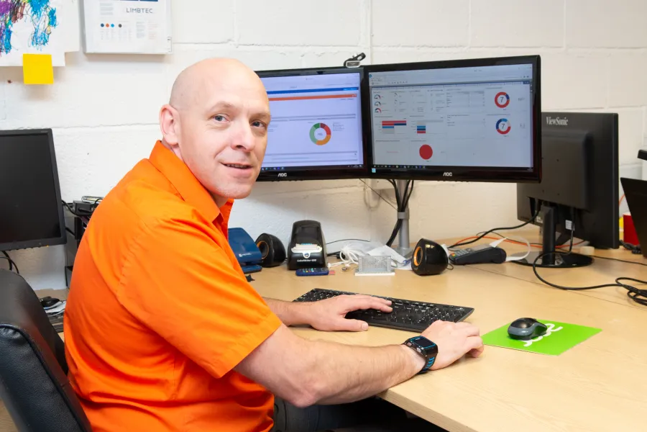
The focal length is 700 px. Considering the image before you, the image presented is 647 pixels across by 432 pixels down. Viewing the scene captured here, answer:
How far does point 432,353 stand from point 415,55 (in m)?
1.57

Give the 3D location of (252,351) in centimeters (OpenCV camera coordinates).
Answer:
(-12, 22, 114)

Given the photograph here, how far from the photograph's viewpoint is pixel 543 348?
4.57 feet

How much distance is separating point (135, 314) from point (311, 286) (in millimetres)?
868

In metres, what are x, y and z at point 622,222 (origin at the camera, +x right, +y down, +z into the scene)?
(1.13, 0.03, 2.63)

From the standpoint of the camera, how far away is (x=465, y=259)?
216 cm

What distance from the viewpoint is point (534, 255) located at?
2258mm

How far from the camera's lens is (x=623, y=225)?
254 centimetres

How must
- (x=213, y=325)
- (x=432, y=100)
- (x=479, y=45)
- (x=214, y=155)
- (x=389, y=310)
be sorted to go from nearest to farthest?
(x=213, y=325), (x=214, y=155), (x=389, y=310), (x=432, y=100), (x=479, y=45)

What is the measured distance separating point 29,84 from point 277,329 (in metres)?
1.24

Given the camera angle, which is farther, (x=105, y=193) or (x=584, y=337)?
(x=105, y=193)

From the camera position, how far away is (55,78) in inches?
79.0

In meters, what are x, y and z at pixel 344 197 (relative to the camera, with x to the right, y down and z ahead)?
(0.08, -0.07, 2.54)

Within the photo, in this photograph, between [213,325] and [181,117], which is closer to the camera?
[213,325]

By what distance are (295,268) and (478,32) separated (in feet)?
4.18

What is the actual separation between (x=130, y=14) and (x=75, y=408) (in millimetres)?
1350

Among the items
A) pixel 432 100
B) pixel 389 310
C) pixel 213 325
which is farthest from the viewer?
pixel 432 100

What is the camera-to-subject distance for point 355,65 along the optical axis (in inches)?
88.5

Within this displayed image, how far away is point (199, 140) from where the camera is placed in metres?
1.35

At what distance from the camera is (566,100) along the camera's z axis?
3.02 meters

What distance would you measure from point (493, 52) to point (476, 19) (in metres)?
0.15

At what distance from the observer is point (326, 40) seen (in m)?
2.43

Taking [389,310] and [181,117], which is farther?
[389,310]
